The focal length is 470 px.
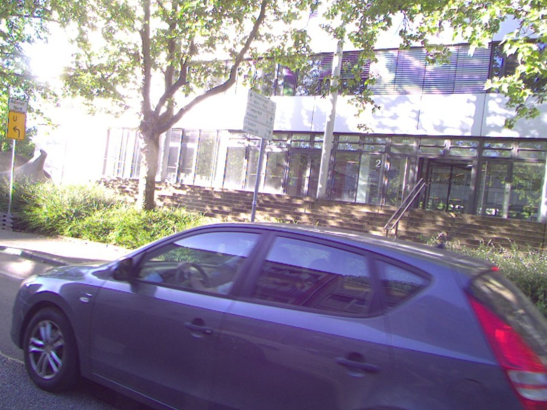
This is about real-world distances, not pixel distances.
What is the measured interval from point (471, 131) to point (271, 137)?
524 inches

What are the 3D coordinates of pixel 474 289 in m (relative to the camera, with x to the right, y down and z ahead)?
(0.95, 0.39, 2.30)

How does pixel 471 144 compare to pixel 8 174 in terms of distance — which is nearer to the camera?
pixel 8 174

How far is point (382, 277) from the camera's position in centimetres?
247

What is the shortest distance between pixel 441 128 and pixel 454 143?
4877 millimetres

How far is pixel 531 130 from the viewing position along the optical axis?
18822 mm

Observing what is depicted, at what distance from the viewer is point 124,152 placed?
31.6 metres

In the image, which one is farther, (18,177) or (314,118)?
(314,118)

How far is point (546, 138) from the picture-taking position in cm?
1857

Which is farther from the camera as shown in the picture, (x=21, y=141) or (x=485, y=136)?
(x=485, y=136)

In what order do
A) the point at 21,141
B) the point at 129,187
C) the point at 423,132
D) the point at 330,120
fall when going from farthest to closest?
the point at 129,187, the point at 423,132, the point at 330,120, the point at 21,141

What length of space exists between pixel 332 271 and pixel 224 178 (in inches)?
888

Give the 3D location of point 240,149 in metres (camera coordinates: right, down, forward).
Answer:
(-1.89, -3.02, 26.52)

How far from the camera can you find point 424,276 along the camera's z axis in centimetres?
243

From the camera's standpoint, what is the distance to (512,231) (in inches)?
576

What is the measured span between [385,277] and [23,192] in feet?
44.9

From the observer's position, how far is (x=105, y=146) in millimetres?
30292

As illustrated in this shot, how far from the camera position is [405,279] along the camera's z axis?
8.23 feet

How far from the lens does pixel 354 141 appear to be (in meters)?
27.4

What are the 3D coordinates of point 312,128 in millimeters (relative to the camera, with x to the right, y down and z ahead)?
(1876, -3556, 23173)

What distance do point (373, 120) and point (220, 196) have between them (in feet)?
25.5

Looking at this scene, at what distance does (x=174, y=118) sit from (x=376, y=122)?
40.1 feet

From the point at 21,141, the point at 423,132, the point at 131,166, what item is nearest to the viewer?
the point at 21,141
